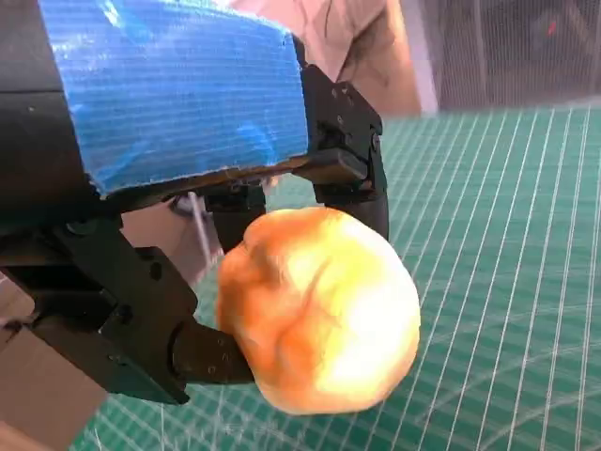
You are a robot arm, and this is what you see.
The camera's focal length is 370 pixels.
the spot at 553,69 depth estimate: 1.093 m
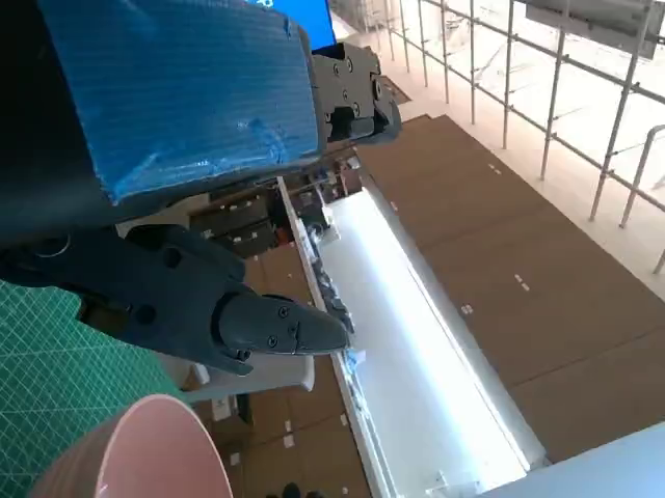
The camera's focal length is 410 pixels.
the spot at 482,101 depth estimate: 3.733 m
